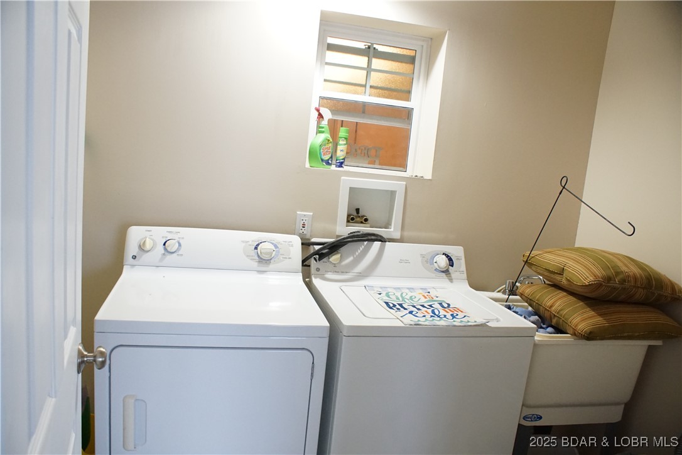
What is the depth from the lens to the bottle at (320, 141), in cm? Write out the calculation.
Edges: (323, 108), (320, 168)
Physical size parallel to the image plane ≈ 27.0 cm
Apparent size = √((323 - 320)² + (168 - 108)²) = 60 px
Focal length ≈ 510 px
Depth = focal length · physical size / apparent size = 510 · 27.0 / 60 = 229.5 cm
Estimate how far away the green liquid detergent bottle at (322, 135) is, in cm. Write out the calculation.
Edges: (320, 107), (320, 168)
Physical size parallel to the image plane ≈ 27.2 cm
Apparent size = 168 - 107 = 61 px
Depth = focal length · physical size / apparent size = 510 · 27.2 / 61 = 227.4 cm
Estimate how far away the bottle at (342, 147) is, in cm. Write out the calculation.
Edges: (344, 127), (338, 168)
Physical size parallel to the image plane ≈ 19.2 cm
Apparent size = √((344 - 338)² + (168 - 127)²) = 41 px
Depth = focal length · physical size / apparent size = 510 · 19.2 / 41 = 238.8 cm
